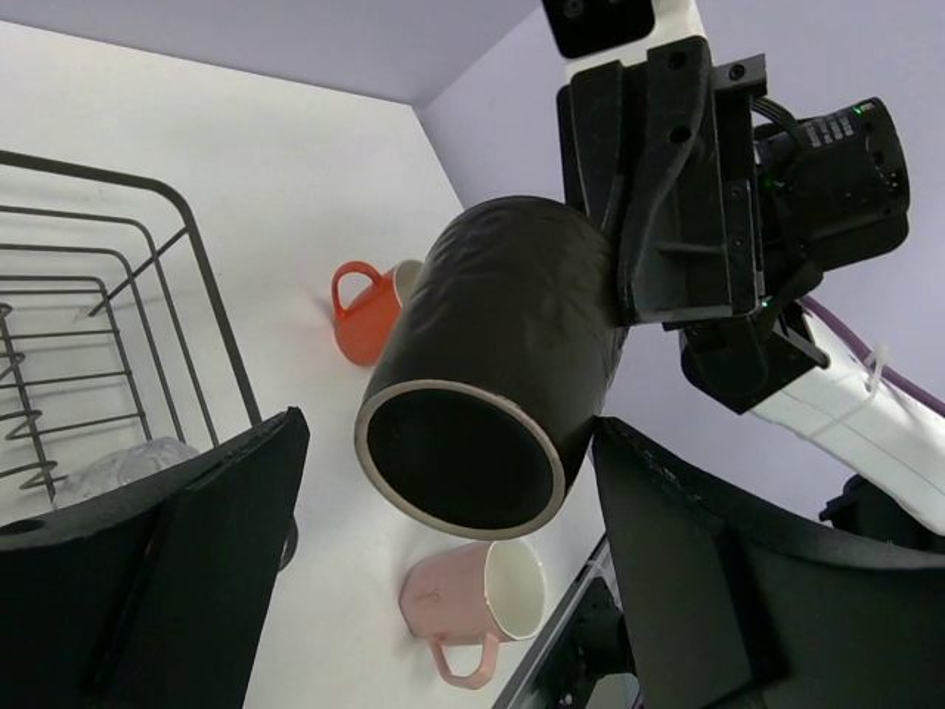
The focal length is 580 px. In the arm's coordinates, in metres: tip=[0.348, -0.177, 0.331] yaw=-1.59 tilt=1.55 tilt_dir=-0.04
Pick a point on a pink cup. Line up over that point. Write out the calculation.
Pink cup: pixel (474, 594)
Going straight down, the gripper lands at: (447, 426)
Error right in the picture ≈ 0.249 m
Error up in the picture ≈ 0.053 m (measured in the arm's xy plane; from this camera angle, the point appears below the landing spot)
Picture right, in the arm's axes = (cos(yaw), sin(yaw)) = (cos(-1.59), sin(-1.59)) = (-0.019, -1.000)
Picture up, in the arm's axes = (-sin(yaw), cos(yaw)) = (1.000, -0.019)
Move = error right × picture right + error up × picture up = 0.249 × (-0.019, -1.000) + 0.053 × (1.000, -0.019) = (0.048, -0.250) m
New position = tip + move = (0.348, -0.177) + (0.048, -0.250) = (0.396, -0.427) m
Distance to move = √(0.048² + (-0.250)²) = 0.255 m
Lined up already (within 0.02 m)? 0.255 ≥ 0.02, so no
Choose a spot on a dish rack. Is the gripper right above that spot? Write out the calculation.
Dish rack: pixel (115, 333)
Going straight down, the gripper lands at: (447, 426)
Error right in the picture ≈ -0.040 m
Error up in the picture ≈ 0.183 m
Picture right, in the arm's axes = (cos(yaw), sin(yaw)) = (cos(-1.59), sin(-1.59)) = (-0.019, -1.000)
Picture up, in the arm's axes = (-sin(yaw), cos(yaw)) = (1.000, -0.019)
Move = error right × picture right + error up × picture up = -0.040 × (-0.019, -1.000) + 0.183 × (1.000, -0.019) = (0.184, 0.037) m
New position = tip + move = (0.348, -0.177) + (0.184, 0.037) = (0.532, -0.140) m
Distance to move = √(0.184² + 0.037²) = 0.188 m
Lined up (within 0.02 m)? 0.188 ≥ 0.02, so no
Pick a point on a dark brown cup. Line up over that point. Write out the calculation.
Dark brown cup: pixel (483, 398)
Going straight down, the gripper lands at: (447, 426)
Error right in the picture ≈ -0.019 m (measured in the arm's xy plane; from this camera angle, the point appears right of the landing spot)
Error up in the picture ≈ -0.014 m (measured in the arm's xy plane; from this camera angle, the point appears above the landing spot)
Picture right, in the arm's axes = (cos(yaw), sin(yaw)) = (cos(-1.59), sin(-1.59)) = (-0.019, -1.000)
Picture up, in the arm's axes = (-sin(yaw), cos(yaw)) = (1.000, -0.019)
Move = error right × picture right + error up × picture up = -0.019 × (-0.019, -1.000) + (-0.014) × (1.000, -0.019) = (-0.014, 0.019) m
New position = tip + move = (0.348, -0.177) + (-0.014, 0.019) = (0.334, -0.158) m
Distance to move = √((-0.014)² + 0.019²) = 0.024 m
Lined up already (within 0.02 m)? 0.024 ≥ 0.02, so no
